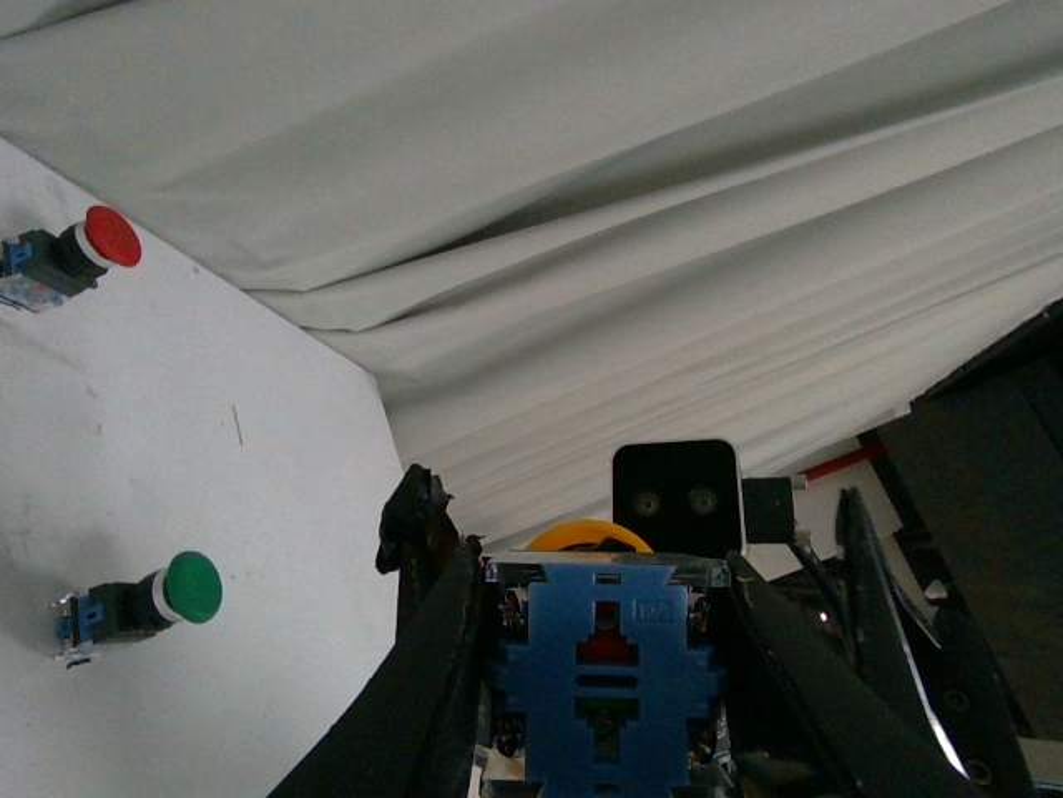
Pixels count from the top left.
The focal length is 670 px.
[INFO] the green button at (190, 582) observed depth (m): 0.340
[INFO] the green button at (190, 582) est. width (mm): 32
